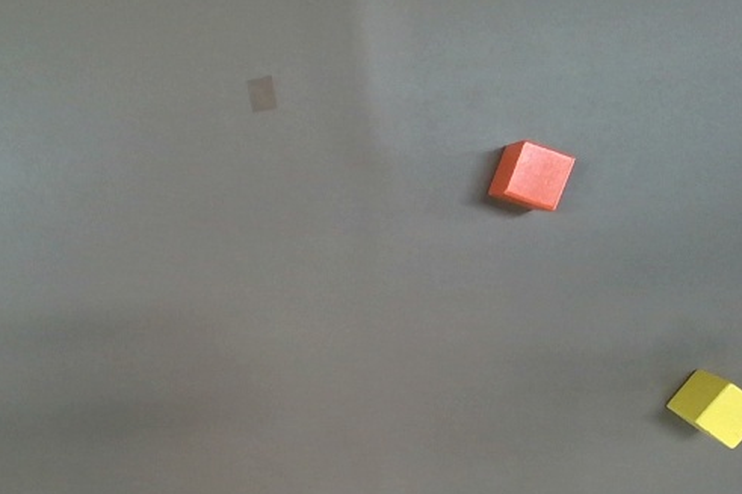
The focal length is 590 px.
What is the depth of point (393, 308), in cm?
58.2
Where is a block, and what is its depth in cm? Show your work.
Location: (709, 402)
Endpoints: (701, 430), (733, 384)
Span in pixels = √((733 - 701)² + (430 - 384)²) = 56 px
True span ≈ 5.2 cm
Distance from the camera = focal length × true span / span in pixels = 590 × 5.2 / 56 = 54.8 cm
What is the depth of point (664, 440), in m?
0.607
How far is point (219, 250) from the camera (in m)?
0.572
